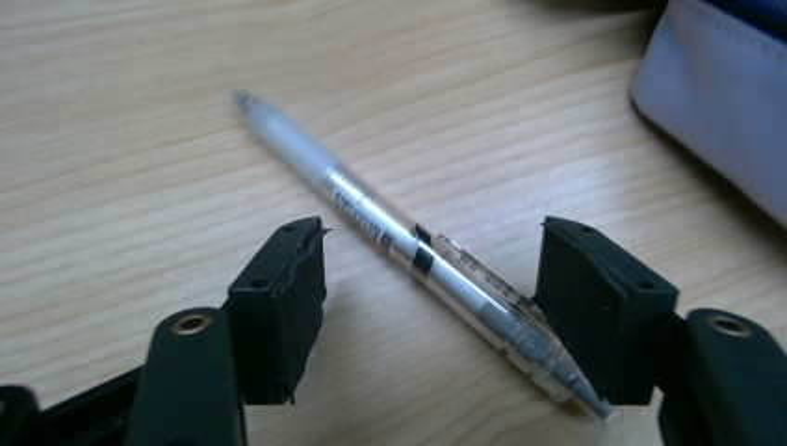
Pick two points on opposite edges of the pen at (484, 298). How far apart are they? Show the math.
True size ~ 15.3 cm
Edge pixels: (244, 91), (616, 413)
Size in the image = sqrt((616 - 244)**2 + (413 - 91)**2) = 492 px
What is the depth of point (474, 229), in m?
0.122
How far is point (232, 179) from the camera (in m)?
0.133
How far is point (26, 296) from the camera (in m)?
0.116
